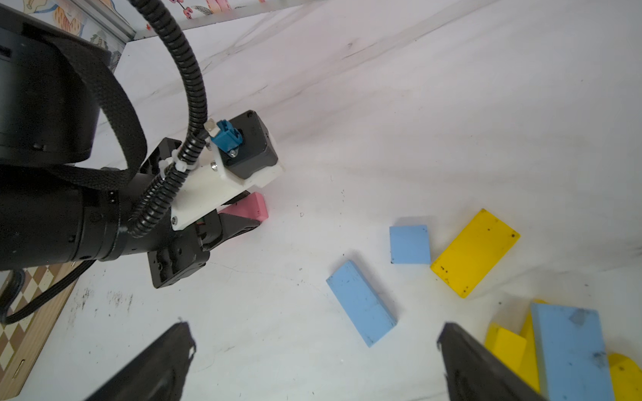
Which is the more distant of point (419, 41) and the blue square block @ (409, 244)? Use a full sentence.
From the camera's viewpoint, the farther of point (419, 41) and the blue square block @ (409, 244) is point (419, 41).
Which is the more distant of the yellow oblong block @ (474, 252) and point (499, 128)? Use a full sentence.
From the camera's viewpoint, the farther of the yellow oblong block @ (474, 252) and point (499, 128) is point (499, 128).
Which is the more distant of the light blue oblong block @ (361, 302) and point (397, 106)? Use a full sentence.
From the camera's viewpoint, the farther of the light blue oblong block @ (361, 302) and point (397, 106) is point (397, 106).
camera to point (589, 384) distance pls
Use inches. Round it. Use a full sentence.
Measured from the camera, point (589, 384) is 6 inches away.
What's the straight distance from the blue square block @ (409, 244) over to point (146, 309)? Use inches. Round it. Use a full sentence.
The real-world distance between the blue square block @ (409, 244) and point (146, 309) is approximately 13 inches.
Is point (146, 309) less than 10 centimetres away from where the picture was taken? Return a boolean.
false
